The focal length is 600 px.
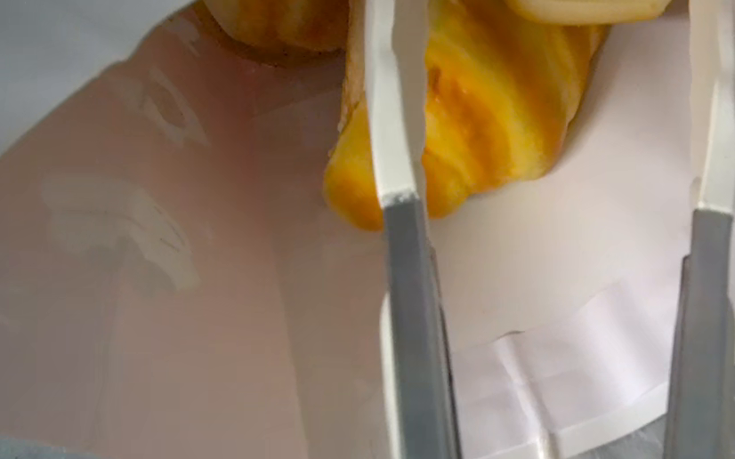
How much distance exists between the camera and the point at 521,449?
201mm

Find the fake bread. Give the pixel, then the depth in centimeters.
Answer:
[491, 90], 19.0 centimeters

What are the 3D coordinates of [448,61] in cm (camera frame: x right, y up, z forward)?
(2.6, 4.7, 18.7)

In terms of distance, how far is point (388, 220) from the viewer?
0.347ft

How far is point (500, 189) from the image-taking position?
0.238 metres

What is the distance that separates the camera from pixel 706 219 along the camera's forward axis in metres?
0.092

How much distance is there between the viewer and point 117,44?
119mm

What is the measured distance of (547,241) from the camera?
8.65 inches

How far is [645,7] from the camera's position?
144 mm

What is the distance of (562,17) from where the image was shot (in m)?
0.156
